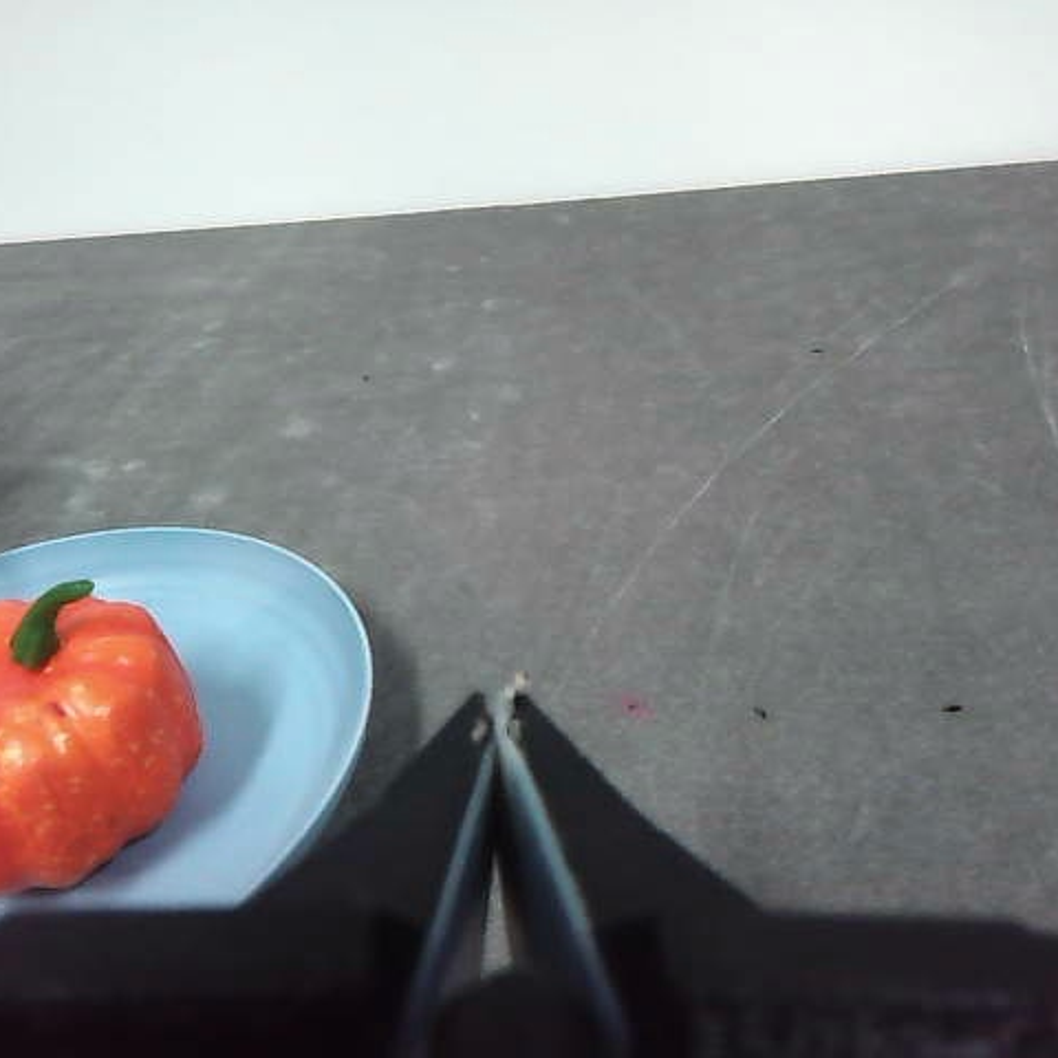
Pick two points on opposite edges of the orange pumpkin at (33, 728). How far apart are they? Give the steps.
Actual span ≈ 7.8 cm
Edges: (18, 600), (52, 889)
Span in the image = √((52 - 18)² + (889 - 600)²) = 291 px
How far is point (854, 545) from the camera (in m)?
0.351
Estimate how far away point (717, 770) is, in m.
0.275
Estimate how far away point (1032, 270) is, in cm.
53.6
